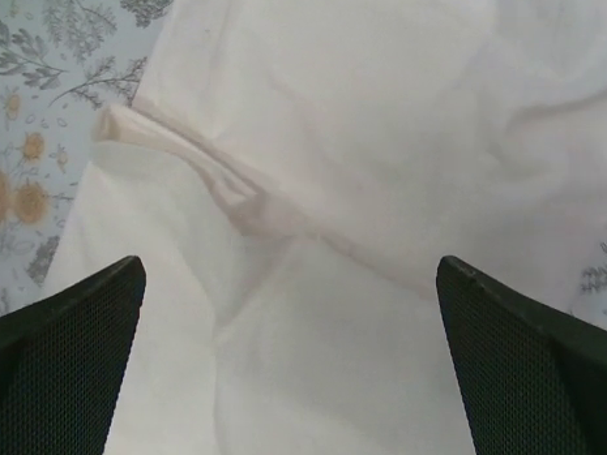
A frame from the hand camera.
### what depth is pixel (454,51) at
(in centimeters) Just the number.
23.7

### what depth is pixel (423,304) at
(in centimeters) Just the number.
24.7

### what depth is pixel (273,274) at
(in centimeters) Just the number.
27.7

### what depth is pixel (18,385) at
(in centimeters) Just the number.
8.2

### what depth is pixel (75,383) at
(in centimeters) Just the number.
10.3

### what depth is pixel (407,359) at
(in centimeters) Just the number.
25.1

